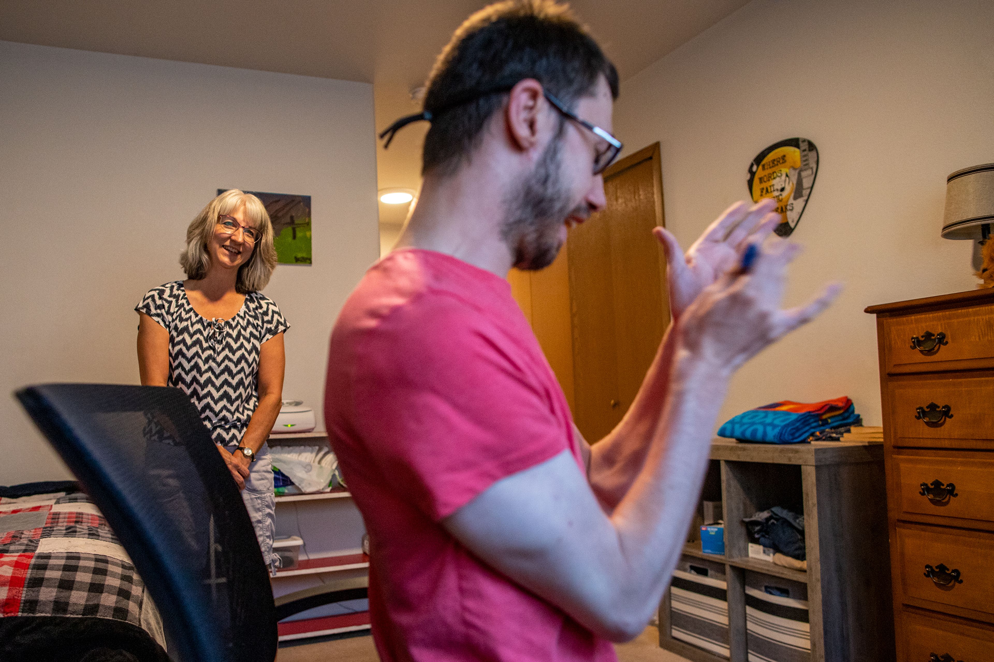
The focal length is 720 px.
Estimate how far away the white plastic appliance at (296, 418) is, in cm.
359.4
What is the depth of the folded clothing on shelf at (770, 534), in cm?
263.1
